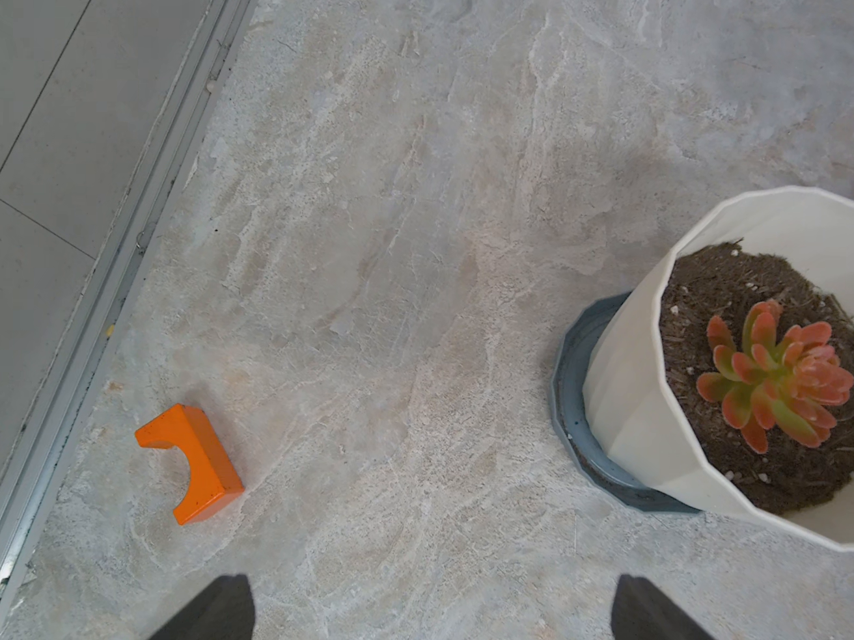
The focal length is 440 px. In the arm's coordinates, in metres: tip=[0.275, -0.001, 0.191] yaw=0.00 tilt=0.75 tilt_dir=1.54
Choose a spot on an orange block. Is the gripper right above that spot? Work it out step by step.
Orange block: at (179, 429)
Going straight down, the gripper lands at: (424, 517)
Gap right in the picture ≈ -0.146 m
Gap up in the picture ≈ 0.048 m
Picture right, in the arm's axes = (cos(yaw), sin(yaw)) = (cos(0.00), sin(0.00)) = (1.000, 0.000)
Picture up, in the arm's axes = (-sin(yaw), cos(yaw)) = (0.000, 1.000)
Move = gap right × picture right + gap up × picture up = -0.146 × (1.000, 0.000) + 0.048 × (0.000, 1.000) = (-0.146, 0.048) m
Goal = tip + move = (0.275, -0.001) + (-0.146, 0.048) = (0.129, 0.047) m
Distance to move = √((-0.146)² + 0.048²) = 0.154 m
Lined up (within 0.02 m)? 0.154 ≥ 0.02, so no
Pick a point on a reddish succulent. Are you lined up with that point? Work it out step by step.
Reddish succulent: at (773, 383)
Going straight down, the gripper lands at: (424, 517)
Gap right in the picture ≈ 0.153 m
Gap up in the picture ≈ 0.060 m
Picture right, in the arm's axes = (cos(yaw), sin(yaw)) = (cos(0.00), sin(0.00)) = (1.000, 0.000)
Picture up, in the arm's axes = (-sin(yaw), cos(yaw)) = (0.000, 1.000)
Move = gap right × picture right + gap up × picture up = 0.153 × (1.000, 0.000) + 0.060 × (0.000, 1.000) = (0.153, 0.060) m
Goal = tip + move = (0.275, -0.001) + (0.153, 0.060) = (0.428, 0.059) m
Distance to move = √(0.153² + 0.060²) = 0.164 m
Lined up (within 0.02 m)? 0.164 ≥ 0.02, so no
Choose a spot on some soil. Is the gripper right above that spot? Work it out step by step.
Soil: at (721, 280)
Going straight down, the gripper lands at: (424, 517)
Gap right in the picture ≈ 0.152 m
Gap up in the picture ≈ 0.114 m
Picture right, in the arm's axes = (cos(yaw), sin(yaw)) = (cos(0.00), sin(0.00)) = (1.000, 0.000)
Picture up, in the arm's axes = (-sin(yaw), cos(yaw)) = (0.000, 1.000)
Move = gap right × picture right + gap up × picture up = 0.152 × (1.000, 0.000) + 0.114 × (0.000, 1.000) = (0.152, 0.114) m
Goal = tip + move = (0.275, -0.001) + (0.152, 0.114) = (0.427, 0.113) m
Distance to move = √(0.152² + 0.114²) = 0.190 m
Lined up (within 0.02 m)? 0.190 ≥ 0.02, so no
